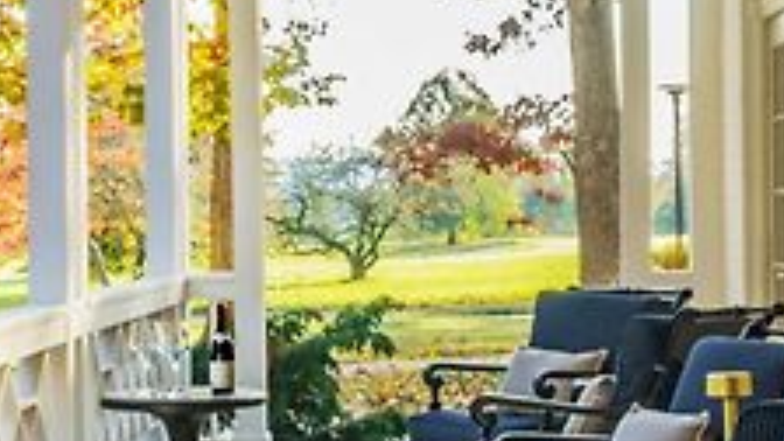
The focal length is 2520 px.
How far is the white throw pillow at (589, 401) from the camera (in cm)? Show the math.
Endpoints: (598, 375), (597, 434)
True span ≈ 18.1 cm
Span in the image = √((598 − 597)² + (434 − 375)²) = 59 px
Distance = focal length × true span ÷ span in the image = 2520 × 18.1 ÷ 59 = 773.1 cm
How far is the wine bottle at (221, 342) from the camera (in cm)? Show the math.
Endpoints: (222, 302), (221, 394)
True span ≈ 30.6 cm
Span in the image = √((222 − 221)² + (394 − 302)²) = 92 px
Distance = focal length × true span ÷ span in the image = 2520 × 30.6 ÷ 92 = 838.2 cm
